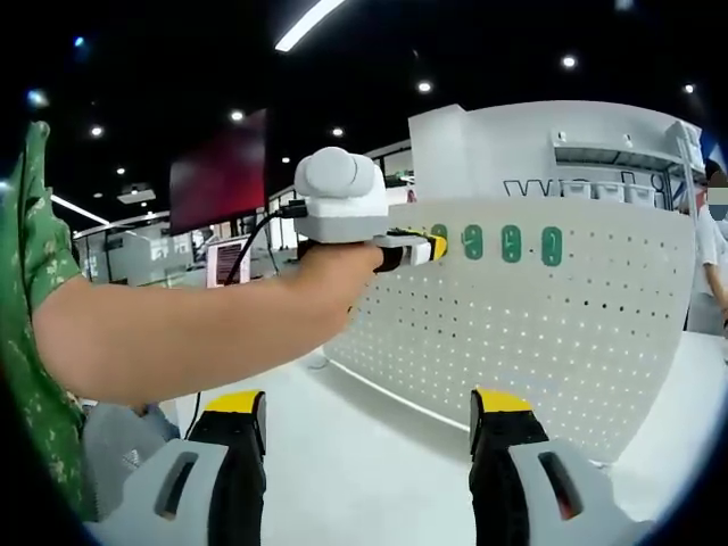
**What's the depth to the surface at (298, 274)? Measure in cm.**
17.5 cm.

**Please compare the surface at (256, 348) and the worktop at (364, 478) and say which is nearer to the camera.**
The surface at (256, 348).

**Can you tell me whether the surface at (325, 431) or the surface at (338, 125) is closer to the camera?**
The surface at (325, 431).

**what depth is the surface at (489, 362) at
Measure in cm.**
29.5 cm.

